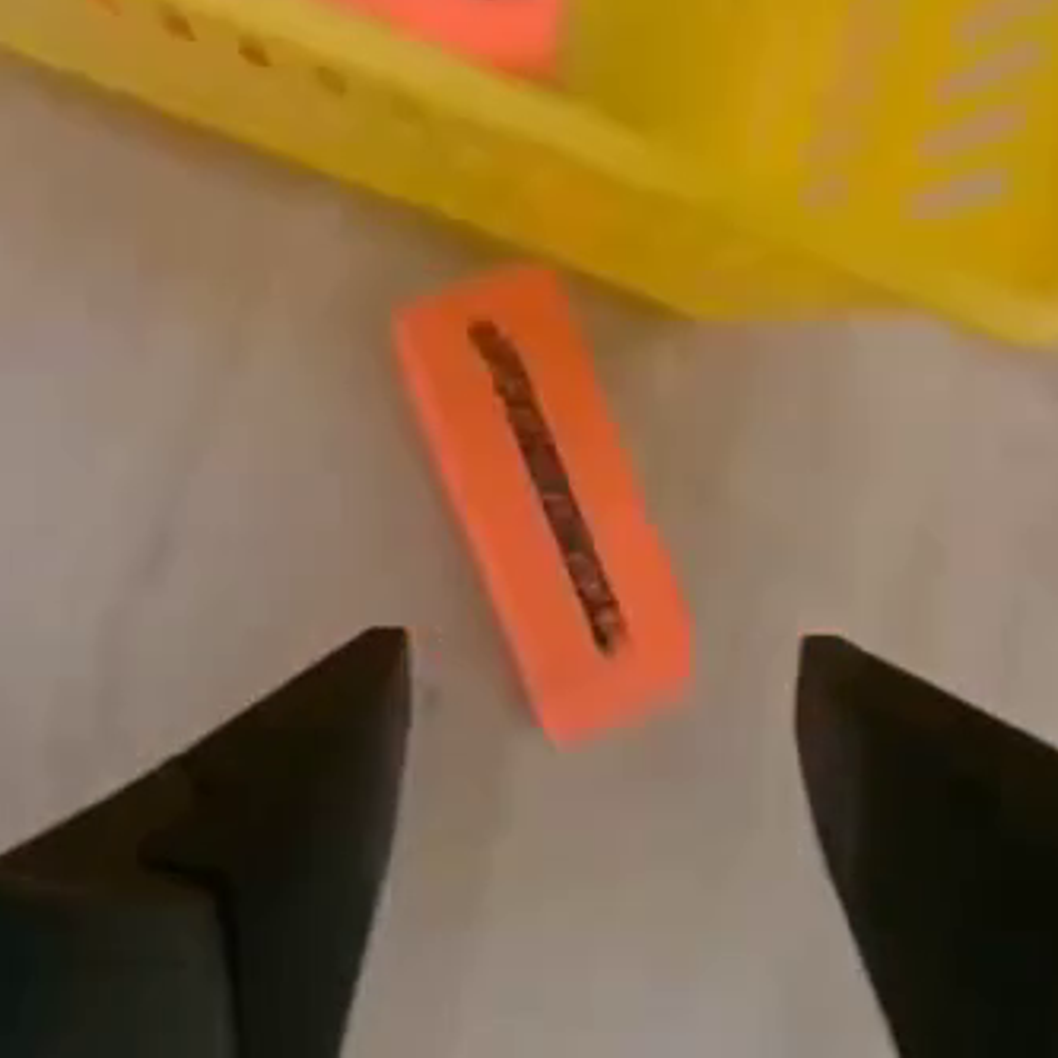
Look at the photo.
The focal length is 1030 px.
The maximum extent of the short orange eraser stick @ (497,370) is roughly 6.0 cm.
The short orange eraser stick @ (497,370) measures 2.3 cm across.
